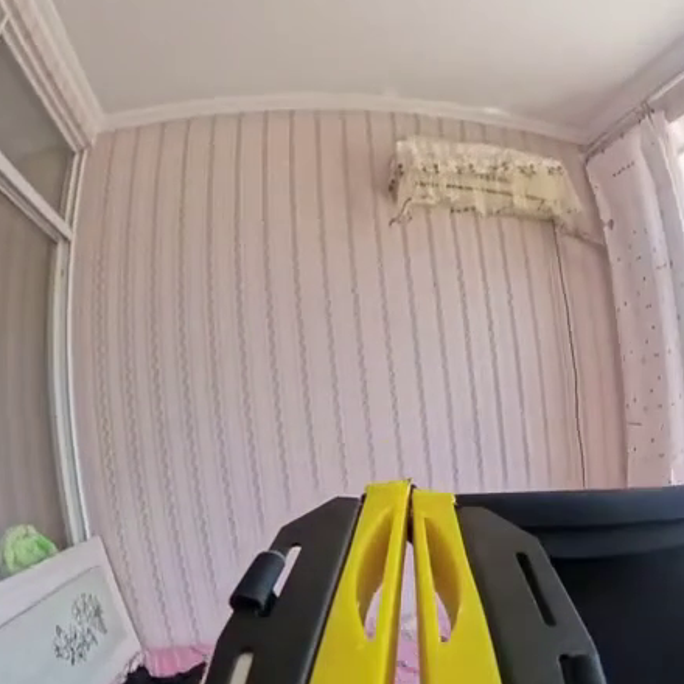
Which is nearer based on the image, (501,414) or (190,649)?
(190,649)

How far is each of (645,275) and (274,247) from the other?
2072 mm

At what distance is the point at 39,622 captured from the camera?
107.2cm

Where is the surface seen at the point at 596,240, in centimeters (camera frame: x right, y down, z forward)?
(161.1, -77.0, 262.1)

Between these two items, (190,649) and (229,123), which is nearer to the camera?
(190,649)

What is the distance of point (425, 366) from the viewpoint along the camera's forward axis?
2.22 metres

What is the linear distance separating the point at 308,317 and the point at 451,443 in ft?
3.12

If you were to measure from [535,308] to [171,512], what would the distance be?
219.0cm

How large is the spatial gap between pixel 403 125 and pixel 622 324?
178.5cm

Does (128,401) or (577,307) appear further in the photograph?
(577,307)

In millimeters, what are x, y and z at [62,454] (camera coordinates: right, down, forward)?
(-1255, 401, 1729)

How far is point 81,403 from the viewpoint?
1889 mm

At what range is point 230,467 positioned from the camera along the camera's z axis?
1.94 m

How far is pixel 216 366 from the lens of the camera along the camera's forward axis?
80.29 inches

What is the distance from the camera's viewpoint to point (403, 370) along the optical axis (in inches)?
86.39

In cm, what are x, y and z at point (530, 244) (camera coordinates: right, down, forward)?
(108.9, -63.2, 250.7)

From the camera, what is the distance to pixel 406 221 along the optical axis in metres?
2.40

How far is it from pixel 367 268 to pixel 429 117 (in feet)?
3.81

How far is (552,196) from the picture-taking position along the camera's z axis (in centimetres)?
253.6

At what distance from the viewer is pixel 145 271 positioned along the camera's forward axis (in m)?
2.08

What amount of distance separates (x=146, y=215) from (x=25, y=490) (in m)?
1.38
